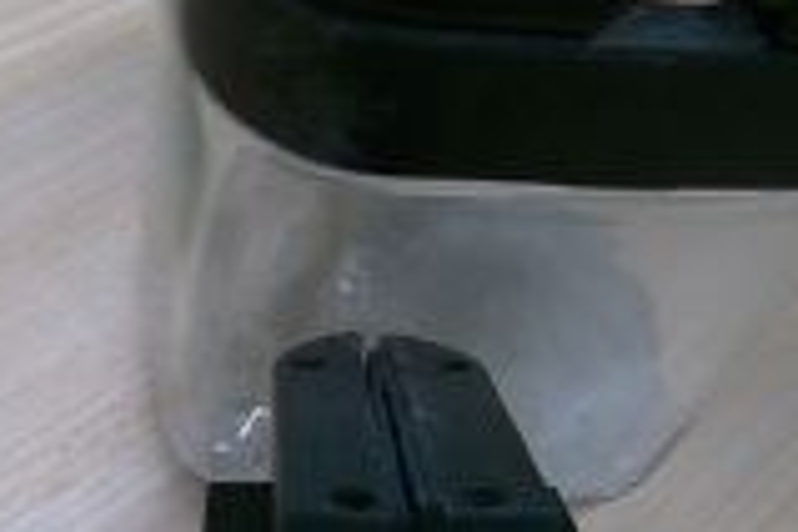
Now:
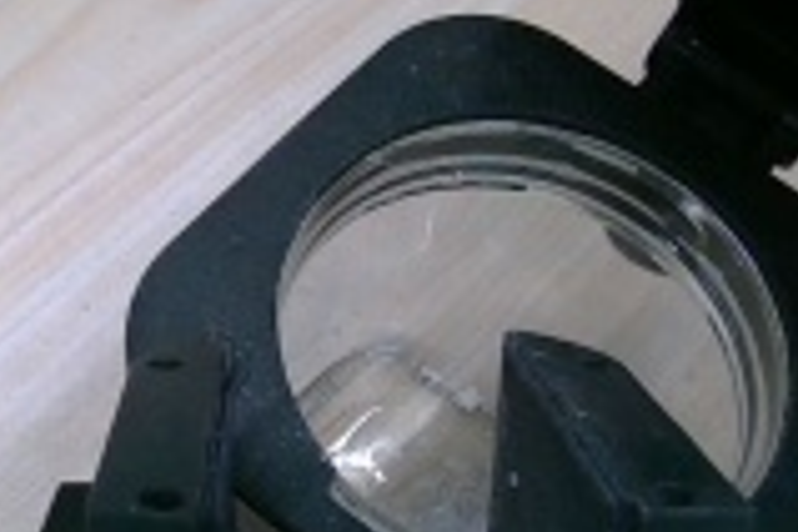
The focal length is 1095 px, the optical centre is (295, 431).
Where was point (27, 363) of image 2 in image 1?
[57, 140]
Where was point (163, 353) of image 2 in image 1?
on the gripper
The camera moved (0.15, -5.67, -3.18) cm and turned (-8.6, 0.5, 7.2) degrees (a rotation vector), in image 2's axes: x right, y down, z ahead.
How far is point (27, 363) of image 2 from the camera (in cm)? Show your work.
Match in image 1: (57, 140)
Lens distortion: small
Corrected for the turn = (57, 140) rotated by (8.6, -0.5, -7.2) degrees = (-13, -10)
Shift in y = -10 - 363 = -373 px
Pixels from centre = -10 - 431 = -441 px
Depth = (focal length · move down - pixels from centre · move ahead) / shift = (1095 · (-5.67) - (-441) · (-3.18)) / (-373) = (-6208.65 - 1402.38) / (-373) = -7611.03 / (-373) = 20.4 cm
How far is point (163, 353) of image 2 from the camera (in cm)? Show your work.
Match in image 1: it moves with the camera, so can't triangulate
Depth ≈ 9.6 cm
